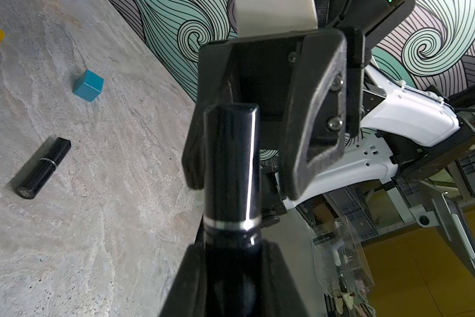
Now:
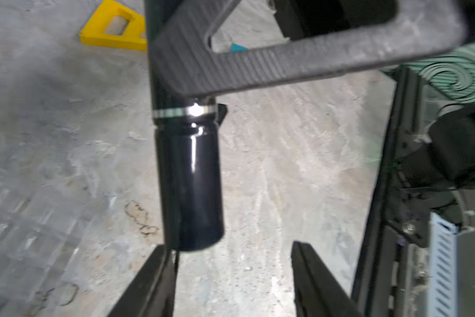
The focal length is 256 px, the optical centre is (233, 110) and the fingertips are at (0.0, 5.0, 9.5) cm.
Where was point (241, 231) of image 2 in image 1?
[67, 295]
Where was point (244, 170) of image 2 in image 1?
[80, 219]
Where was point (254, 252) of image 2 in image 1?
[80, 316]
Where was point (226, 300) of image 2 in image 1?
out of view
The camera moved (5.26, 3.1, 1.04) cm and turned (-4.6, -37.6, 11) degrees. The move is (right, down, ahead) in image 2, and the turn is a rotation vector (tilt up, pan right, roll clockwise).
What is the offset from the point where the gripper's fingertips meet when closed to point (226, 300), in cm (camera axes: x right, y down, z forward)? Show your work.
Match in image 1: out of view, so can't triangulate
Estimated depth ≈ 27.0 cm
Right of the camera ≈ -0.7 cm
Down from the camera ≈ 18.6 cm
From the fingertips = (right, down, depth) − fingertips = (-0.7, 18.6, 27.0) − (0.0, 5.0, 9.5) = (-0.7, 13.6, 17.5) cm
Between the fingers? no
